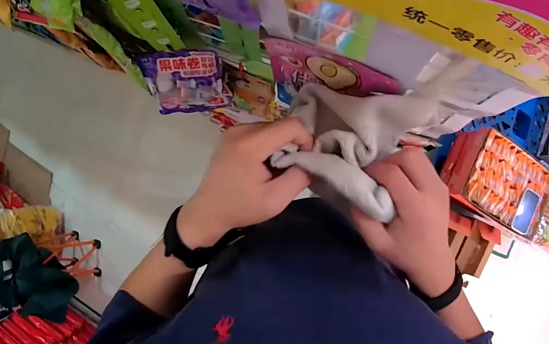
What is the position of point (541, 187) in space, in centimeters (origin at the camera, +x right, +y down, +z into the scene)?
(97.6, 6.5, 94.1)

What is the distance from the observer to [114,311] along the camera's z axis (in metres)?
0.305

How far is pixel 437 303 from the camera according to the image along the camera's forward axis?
1.042 ft

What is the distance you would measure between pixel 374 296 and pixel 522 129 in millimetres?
1509

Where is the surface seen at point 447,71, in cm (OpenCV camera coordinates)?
(13.7, -8.1, 23.3)

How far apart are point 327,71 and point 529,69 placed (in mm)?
191

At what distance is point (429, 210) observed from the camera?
0.261 m

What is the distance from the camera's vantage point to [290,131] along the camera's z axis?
11.01 inches

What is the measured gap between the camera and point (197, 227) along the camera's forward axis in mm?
302

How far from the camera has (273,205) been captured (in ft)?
0.924

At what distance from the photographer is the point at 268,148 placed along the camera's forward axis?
0.274 m

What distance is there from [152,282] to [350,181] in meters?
0.244

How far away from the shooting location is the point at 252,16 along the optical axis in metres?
0.221

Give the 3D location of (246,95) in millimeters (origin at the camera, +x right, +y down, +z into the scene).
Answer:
(-50, -133, 574)

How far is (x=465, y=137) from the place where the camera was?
1.235m
